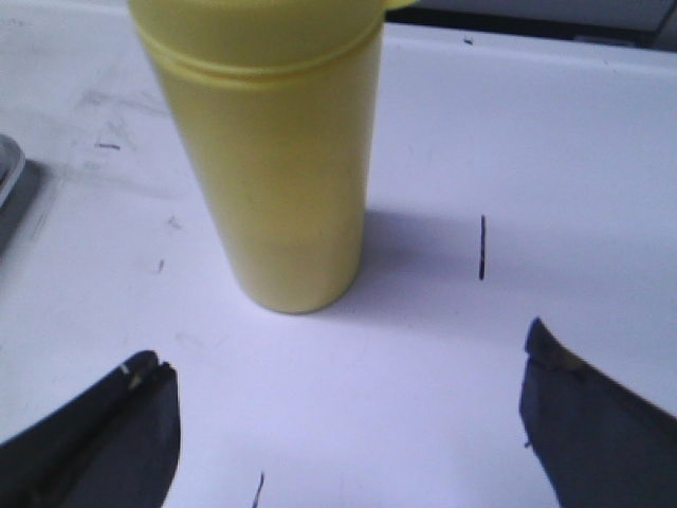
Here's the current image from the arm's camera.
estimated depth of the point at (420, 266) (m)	0.256
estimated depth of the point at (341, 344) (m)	0.235
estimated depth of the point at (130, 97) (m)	0.310
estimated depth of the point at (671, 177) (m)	0.286
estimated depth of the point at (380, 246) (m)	0.262
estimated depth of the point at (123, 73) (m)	0.320
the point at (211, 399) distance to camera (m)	0.222
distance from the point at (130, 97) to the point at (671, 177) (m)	0.309
